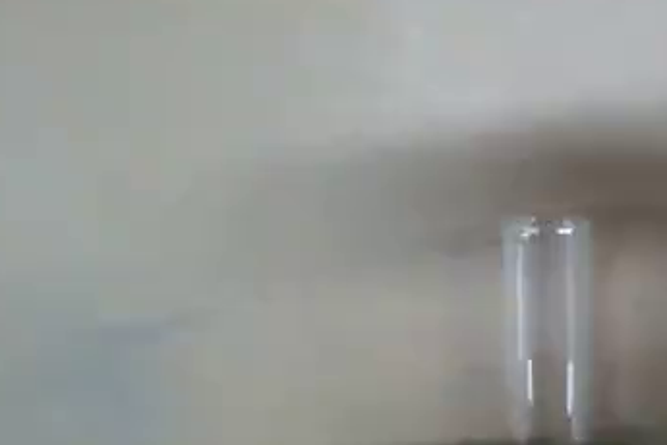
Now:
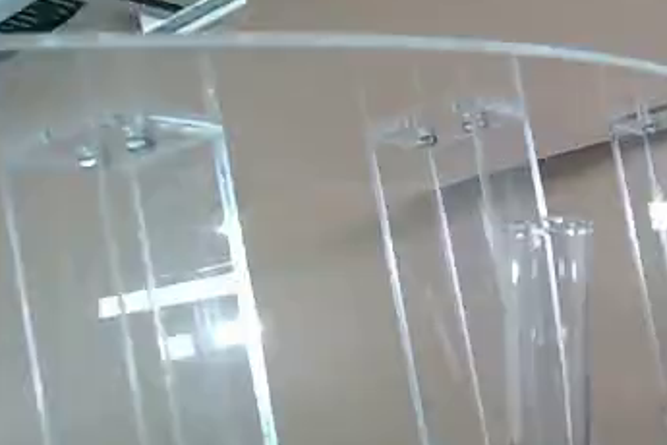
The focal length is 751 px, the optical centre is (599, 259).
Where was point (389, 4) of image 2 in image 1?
out of view
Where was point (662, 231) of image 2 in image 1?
out of view
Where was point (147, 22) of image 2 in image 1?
out of view
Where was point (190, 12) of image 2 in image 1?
out of view
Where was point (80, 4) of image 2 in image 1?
out of view
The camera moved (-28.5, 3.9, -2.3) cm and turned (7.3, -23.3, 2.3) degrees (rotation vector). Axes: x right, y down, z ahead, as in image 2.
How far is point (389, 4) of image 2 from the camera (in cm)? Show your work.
In image 1: out of view, so can't triangulate
Depth ~ 37.9 cm
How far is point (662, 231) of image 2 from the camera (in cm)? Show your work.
In image 1: out of view, so can't triangulate
Depth ~ 32.4 cm
